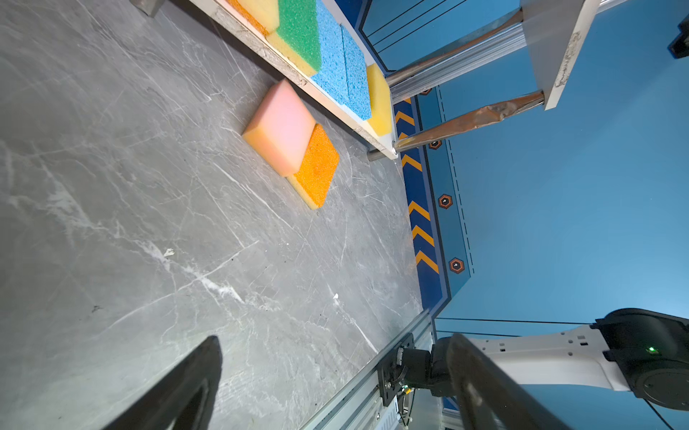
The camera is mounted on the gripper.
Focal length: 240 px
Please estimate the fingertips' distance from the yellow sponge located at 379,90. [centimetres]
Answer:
44.4 centimetres
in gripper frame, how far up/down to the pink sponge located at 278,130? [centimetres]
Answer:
3.9 centimetres up
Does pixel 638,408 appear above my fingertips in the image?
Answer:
no
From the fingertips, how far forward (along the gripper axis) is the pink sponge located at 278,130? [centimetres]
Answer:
23.8 centimetres
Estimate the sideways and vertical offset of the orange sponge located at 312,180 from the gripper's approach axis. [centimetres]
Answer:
2.9 centimetres left, 3.0 centimetres down
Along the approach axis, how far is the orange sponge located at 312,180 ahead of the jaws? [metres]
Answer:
0.266 metres
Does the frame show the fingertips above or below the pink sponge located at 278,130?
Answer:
below
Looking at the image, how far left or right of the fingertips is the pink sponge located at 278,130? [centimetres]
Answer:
6.4 centimetres left
